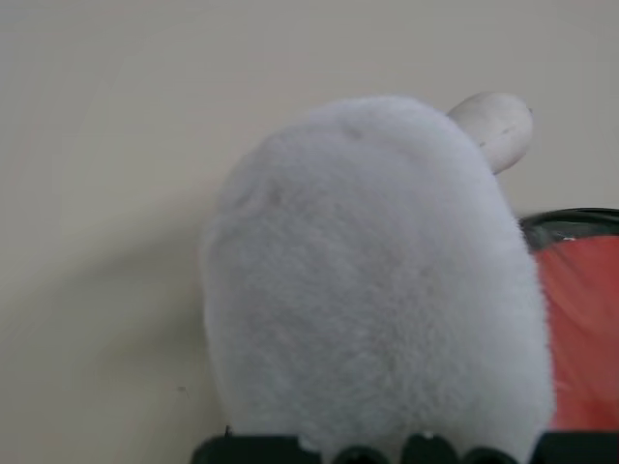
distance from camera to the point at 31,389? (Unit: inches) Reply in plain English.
In this image, the depth of the point at 31,389 is roughly 5.1 inches.
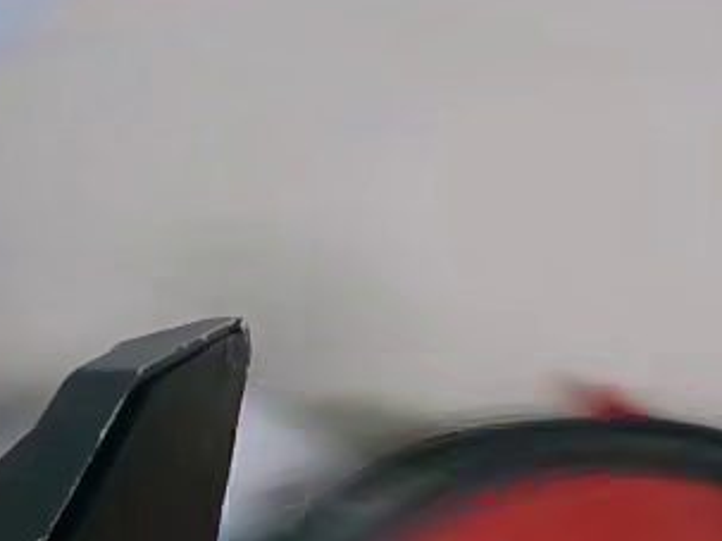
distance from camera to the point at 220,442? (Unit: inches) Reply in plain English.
In this image, the depth of the point at 220,442 is roughly 3.7 inches.
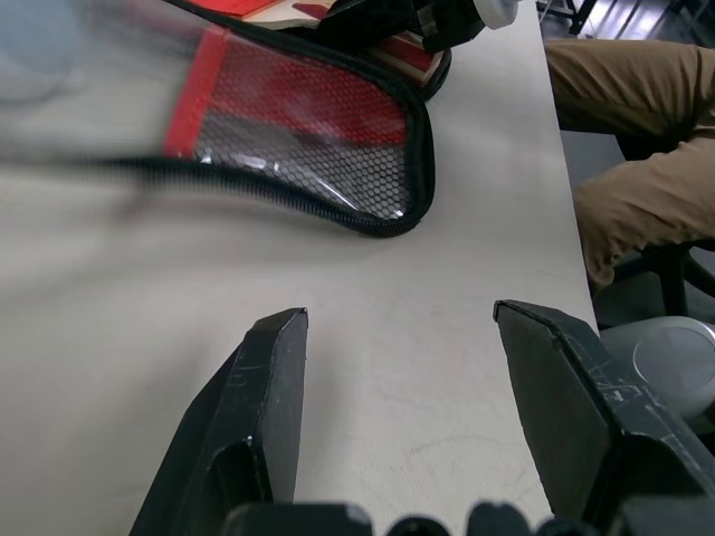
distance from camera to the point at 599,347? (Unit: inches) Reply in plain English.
In this image, the depth of the point at 599,347 is roughly 2.9 inches.
